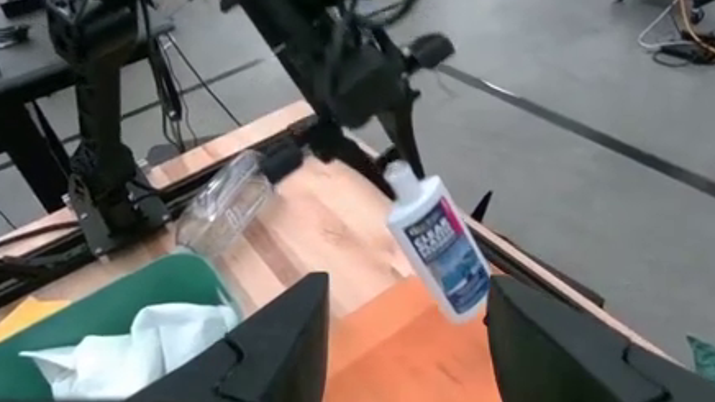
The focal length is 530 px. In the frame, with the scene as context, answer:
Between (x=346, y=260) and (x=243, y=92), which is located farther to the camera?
(x=243, y=92)

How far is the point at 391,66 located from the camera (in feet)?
1.224

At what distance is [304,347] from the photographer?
0.080 metres

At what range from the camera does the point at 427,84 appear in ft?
9.581

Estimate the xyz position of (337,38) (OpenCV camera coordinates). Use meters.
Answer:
(-0.015, -0.119, 0.390)

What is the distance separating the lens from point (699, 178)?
80.69 inches

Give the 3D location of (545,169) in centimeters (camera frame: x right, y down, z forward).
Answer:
(78.9, -13.1, 222.6)

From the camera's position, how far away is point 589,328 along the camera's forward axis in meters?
0.078

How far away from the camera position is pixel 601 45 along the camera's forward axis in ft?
9.771

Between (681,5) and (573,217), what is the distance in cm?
182.4

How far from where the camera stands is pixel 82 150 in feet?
2.355

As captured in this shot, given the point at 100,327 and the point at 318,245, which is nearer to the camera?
the point at 100,327

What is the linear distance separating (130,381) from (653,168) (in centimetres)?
216.0

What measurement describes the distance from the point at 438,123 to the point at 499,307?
2.569 meters

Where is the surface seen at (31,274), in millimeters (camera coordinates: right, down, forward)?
(-475, 108, 771)

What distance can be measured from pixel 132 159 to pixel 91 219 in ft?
0.447

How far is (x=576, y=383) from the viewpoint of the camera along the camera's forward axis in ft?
0.226

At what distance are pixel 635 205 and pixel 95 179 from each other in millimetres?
1879

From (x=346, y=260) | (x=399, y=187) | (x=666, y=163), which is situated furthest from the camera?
(x=666, y=163)

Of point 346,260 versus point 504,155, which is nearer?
point 346,260

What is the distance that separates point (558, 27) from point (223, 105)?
206.9 centimetres

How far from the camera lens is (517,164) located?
2.283m

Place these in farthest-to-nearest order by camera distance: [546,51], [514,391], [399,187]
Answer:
1. [546,51]
2. [399,187]
3. [514,391]
